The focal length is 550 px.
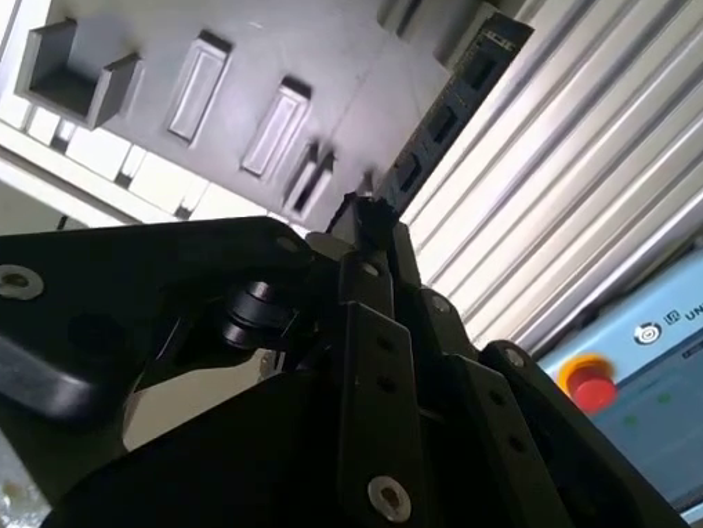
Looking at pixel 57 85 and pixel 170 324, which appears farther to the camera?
pixel 57 85

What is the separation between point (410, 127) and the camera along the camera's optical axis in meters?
0.303

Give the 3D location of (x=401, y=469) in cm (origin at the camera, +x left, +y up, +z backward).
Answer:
(-0.6, -2.6, -6.8)

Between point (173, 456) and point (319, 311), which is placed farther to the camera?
point (319, 311)

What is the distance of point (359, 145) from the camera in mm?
307

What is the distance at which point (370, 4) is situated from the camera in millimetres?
271

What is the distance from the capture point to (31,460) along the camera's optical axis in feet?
0.202

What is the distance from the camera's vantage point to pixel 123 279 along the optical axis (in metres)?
0.080

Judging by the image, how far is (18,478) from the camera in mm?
62

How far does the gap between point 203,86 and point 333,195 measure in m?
0.093

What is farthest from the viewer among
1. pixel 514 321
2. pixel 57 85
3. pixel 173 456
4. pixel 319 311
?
pixel 514 321

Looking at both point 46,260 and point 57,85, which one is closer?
point 46,260

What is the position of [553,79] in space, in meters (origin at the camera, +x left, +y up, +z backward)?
(-0.111, 0.101, -0.298)

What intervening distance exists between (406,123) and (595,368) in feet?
0.653

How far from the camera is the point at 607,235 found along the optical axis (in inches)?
13.64

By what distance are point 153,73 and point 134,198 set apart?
81 millimetres

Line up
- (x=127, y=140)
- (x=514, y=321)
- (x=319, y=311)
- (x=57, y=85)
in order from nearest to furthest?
(x=319, y=311) < (x=57, y=85) < (x=127, y=140) < (x=514, y=321)

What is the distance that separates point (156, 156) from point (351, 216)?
20.7cm

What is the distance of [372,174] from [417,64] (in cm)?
6.5

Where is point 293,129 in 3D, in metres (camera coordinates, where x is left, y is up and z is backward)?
(0.032, 0.073, -0.297)

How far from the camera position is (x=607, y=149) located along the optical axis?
31.8 centimetres

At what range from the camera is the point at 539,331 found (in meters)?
0.384

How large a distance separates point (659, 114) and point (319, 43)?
0.196 meters
